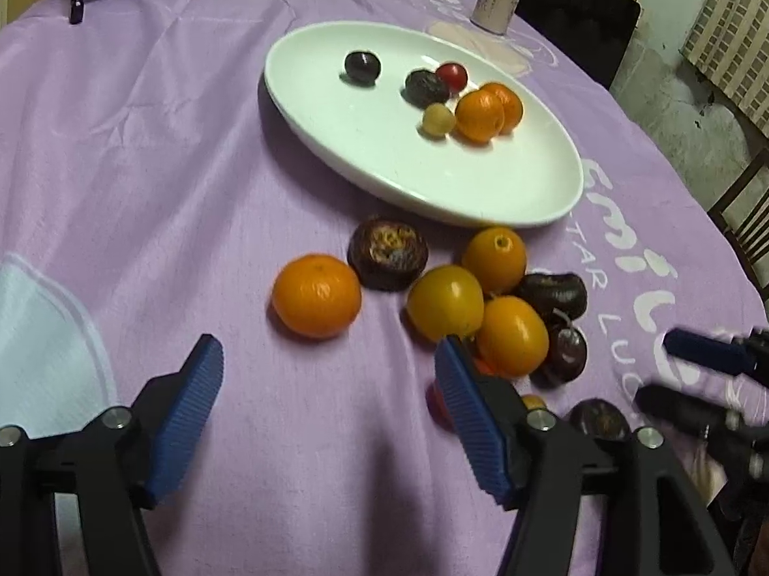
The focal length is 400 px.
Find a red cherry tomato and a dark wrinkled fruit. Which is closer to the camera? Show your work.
Red cherry tomato: at (452, 73), depth ≈ 32.0 cm
Dark wrinkled fruit: at (387, 253), depth ≈ 19.0 cm
Depths: 19.0 < 32.0
Closer: dark wrinkled fruit
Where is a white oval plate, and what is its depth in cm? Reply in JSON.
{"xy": [524, 180], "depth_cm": 28.1}
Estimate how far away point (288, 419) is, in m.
0.15
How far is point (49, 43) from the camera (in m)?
0.31
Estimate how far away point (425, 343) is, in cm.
18.1
